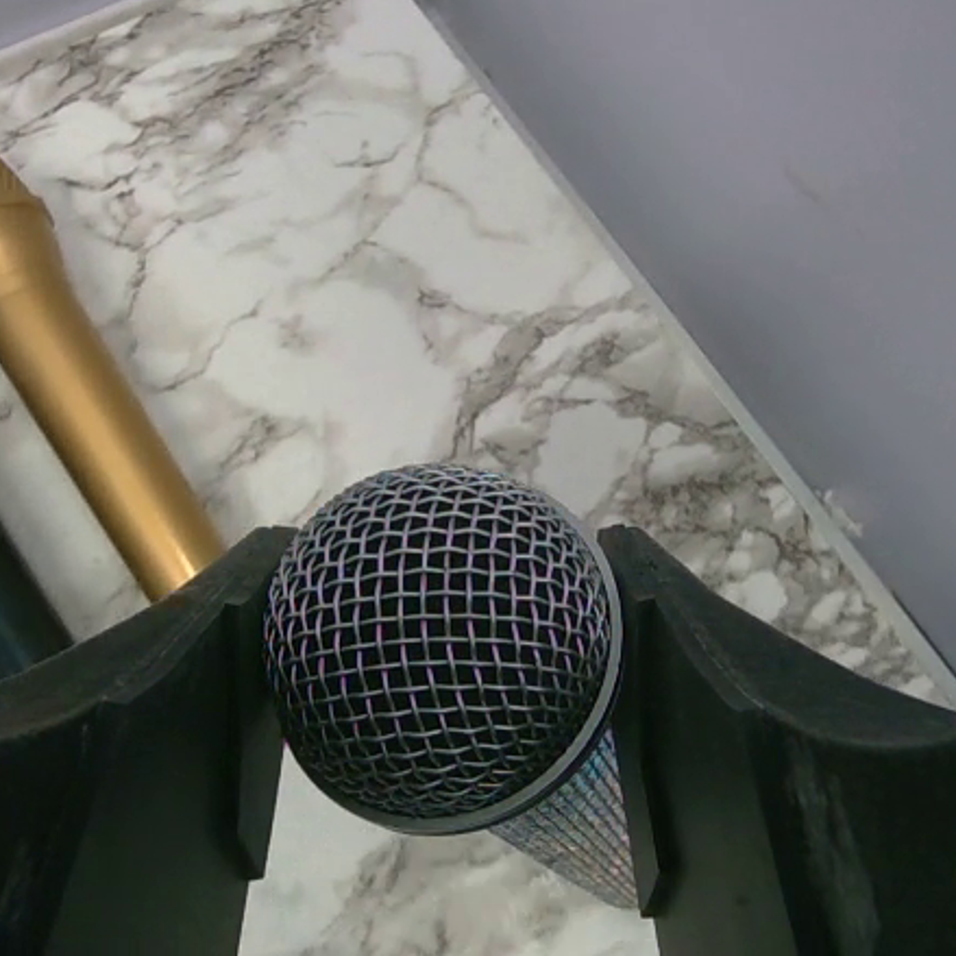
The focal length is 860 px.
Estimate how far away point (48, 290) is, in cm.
29.7
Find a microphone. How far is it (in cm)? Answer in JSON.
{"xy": [445, 613], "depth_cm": 10.3}
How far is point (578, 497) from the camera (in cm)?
36.1
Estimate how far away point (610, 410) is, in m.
0.375
